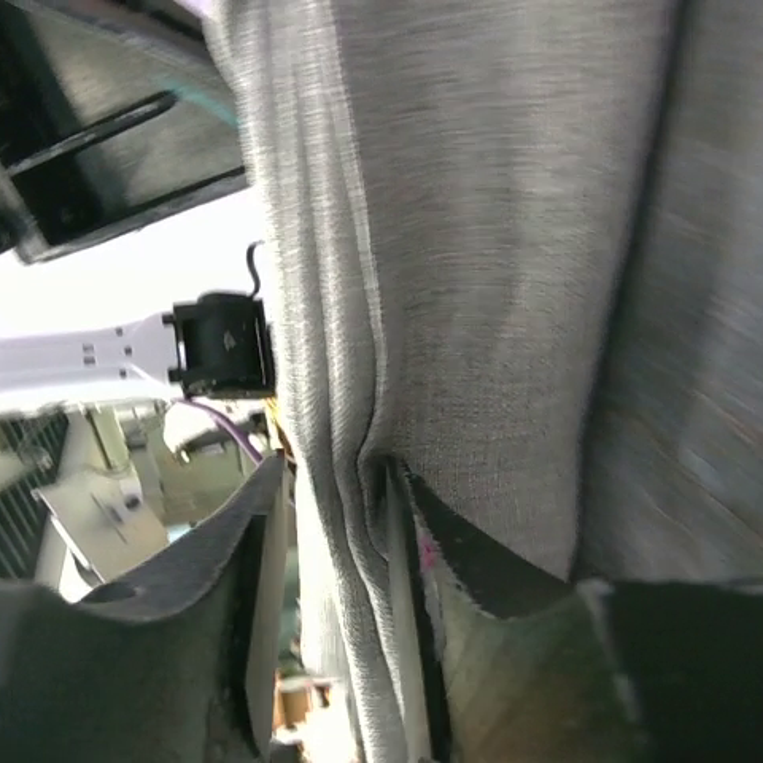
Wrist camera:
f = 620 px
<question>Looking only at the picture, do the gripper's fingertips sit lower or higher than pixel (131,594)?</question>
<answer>higher</answer>
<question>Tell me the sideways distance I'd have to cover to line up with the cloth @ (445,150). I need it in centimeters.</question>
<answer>right 2.1 centimetres</answer>
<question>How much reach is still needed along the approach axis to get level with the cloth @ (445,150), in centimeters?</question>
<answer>2.8 centimetres</answer>
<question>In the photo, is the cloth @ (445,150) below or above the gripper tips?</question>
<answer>above</answer>
